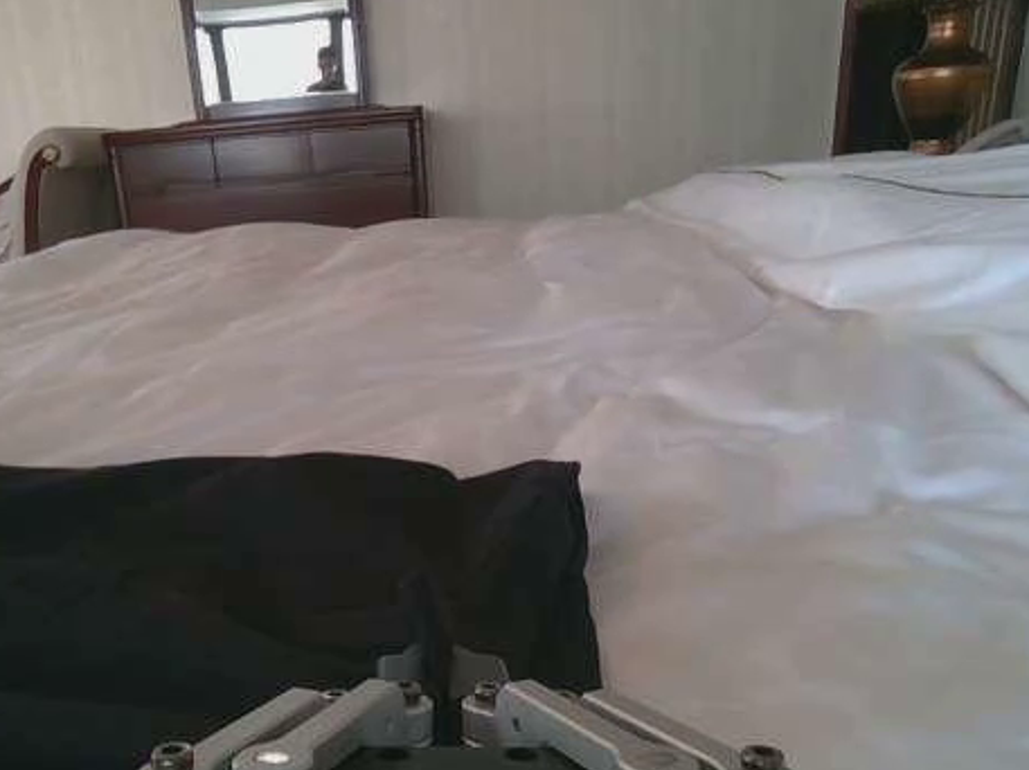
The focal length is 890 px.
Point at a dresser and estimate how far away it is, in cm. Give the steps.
Position in the image: (345, 167)
Endpoints: (115, 189), (425, 161)
Size in pixels = √((425 - 115)² + (189 - 161)²) = 311 px
Physical size ≈ 113.9 cm
Distance from the camera = focal length · physical size / size in pixels = 890 · 113.9 / 311 = 326.0 cm
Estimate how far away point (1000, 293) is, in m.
0.557
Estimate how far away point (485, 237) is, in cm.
132.9
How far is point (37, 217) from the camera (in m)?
3.034
